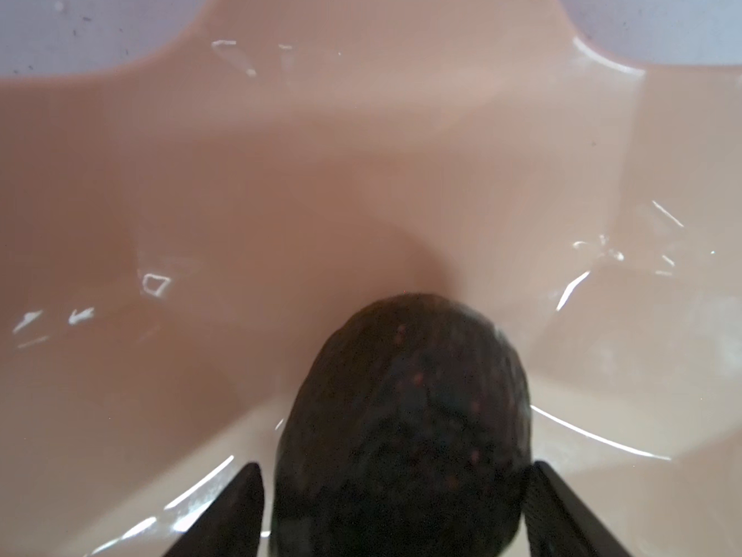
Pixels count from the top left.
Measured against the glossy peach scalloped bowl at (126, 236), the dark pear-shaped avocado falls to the right in the image.
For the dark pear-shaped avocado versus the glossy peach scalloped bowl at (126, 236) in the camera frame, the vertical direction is down.
